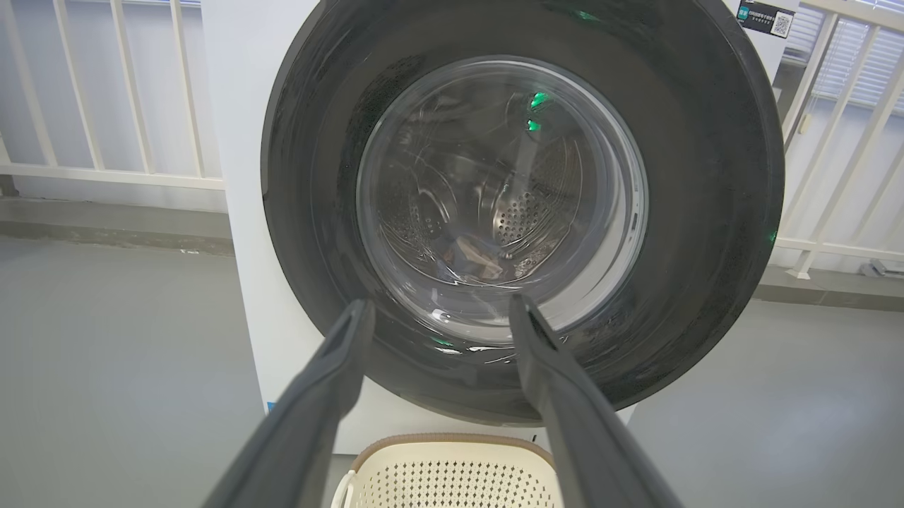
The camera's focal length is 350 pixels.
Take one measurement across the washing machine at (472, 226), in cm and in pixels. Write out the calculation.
Actual size ≈ 50.7 cm
Opposite edges: (232, 226), (777, 226)
Size in pixels = 777 − 232 = 545 px
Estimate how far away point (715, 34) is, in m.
0.223
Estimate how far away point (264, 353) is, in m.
0.450
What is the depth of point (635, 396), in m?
0.344
